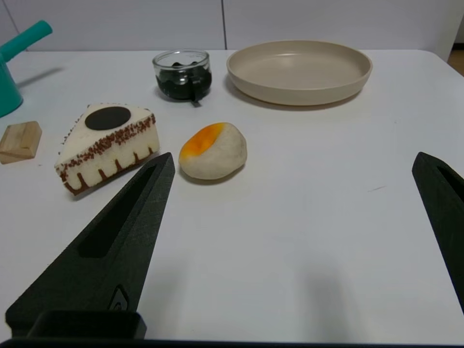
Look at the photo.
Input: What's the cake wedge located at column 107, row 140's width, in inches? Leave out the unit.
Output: 3.7
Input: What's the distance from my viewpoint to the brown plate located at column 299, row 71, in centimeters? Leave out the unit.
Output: 51.4
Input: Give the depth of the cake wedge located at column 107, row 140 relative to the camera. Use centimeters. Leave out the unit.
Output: 27.4
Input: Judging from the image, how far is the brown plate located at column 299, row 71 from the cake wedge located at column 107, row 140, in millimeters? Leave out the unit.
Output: 339
